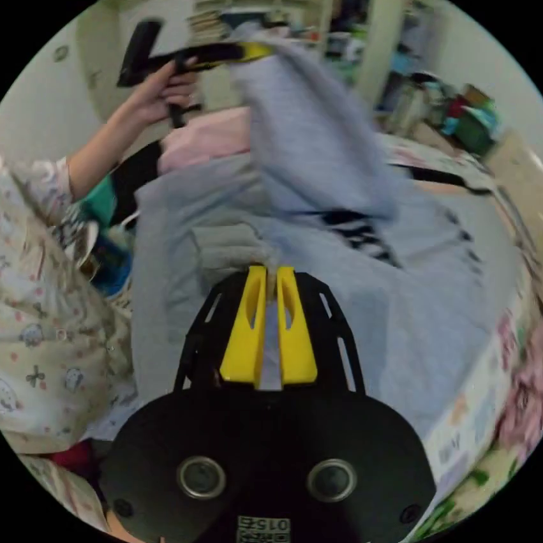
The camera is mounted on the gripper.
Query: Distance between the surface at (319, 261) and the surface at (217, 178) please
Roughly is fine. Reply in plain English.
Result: The Euclidean distance from the surface at (319, 261) to the surface at (217, 178) measures 0.21 m.
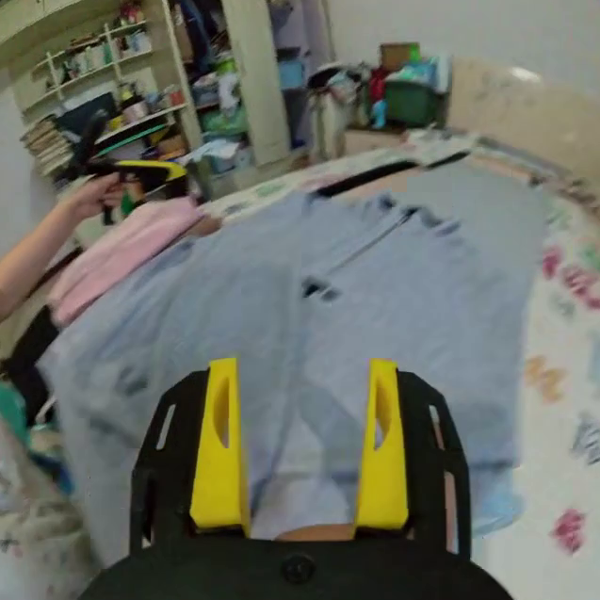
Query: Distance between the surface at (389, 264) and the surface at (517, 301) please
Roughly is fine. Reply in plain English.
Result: The Euclidean distance from the surface at (389, 264) to the surface at (517, 301) measures 0.23 m.
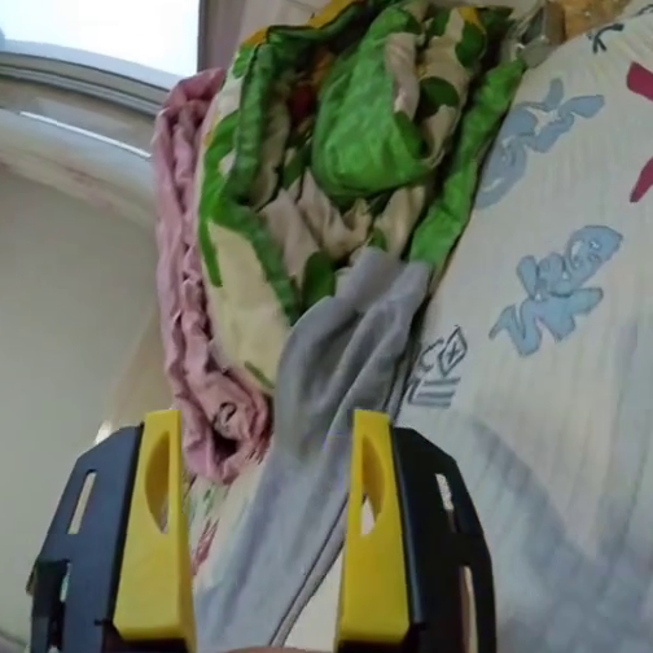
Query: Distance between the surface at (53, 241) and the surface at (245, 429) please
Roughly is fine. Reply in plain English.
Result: The Euclidean distance from the surface at (53, 241) to the surface at (245, 429) measures 2.11 m.
